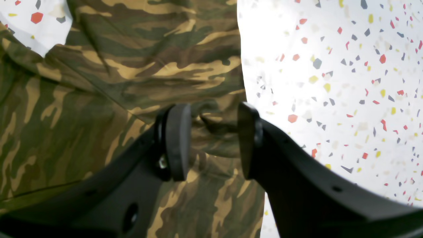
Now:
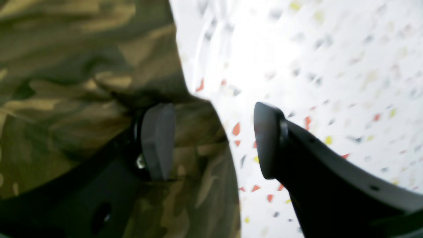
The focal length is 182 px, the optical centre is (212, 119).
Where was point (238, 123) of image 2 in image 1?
hidden
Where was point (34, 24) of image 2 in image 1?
[175, 84]
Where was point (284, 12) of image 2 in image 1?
[304, 84]
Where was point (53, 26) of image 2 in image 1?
[183, 85]
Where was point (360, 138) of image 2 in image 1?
[351, 169]
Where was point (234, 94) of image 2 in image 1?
hidden
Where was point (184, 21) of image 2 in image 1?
[247, 86]
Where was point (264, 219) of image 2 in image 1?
hidden
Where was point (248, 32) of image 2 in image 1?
[281, 94]
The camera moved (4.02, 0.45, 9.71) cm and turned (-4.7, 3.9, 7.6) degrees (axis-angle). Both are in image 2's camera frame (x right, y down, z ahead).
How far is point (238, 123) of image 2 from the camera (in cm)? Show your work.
Same point in image 1: hidden, so can't triangulate
Estimated depth ≈ 14.6 cm
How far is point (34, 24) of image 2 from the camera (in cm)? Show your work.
Same point in image 1: (175, 84)
Lens distortion: small
Without the rotation = (175, 84) rotated by (4.7, -3.9, -7.6) degrees = (156, 74)
Disparity in x = 156 - 34 = 122 px
Pixels from centre = 156 - 212 = -56 px
Depth = (focal length * move right - pixels from centre * move ahead) / disparity = (182 * 4.02 - (-56) * 9.71) / 122 = (731.64 - (-543.76)) / 122 = 1275.4 / 122 = 10.5 cm
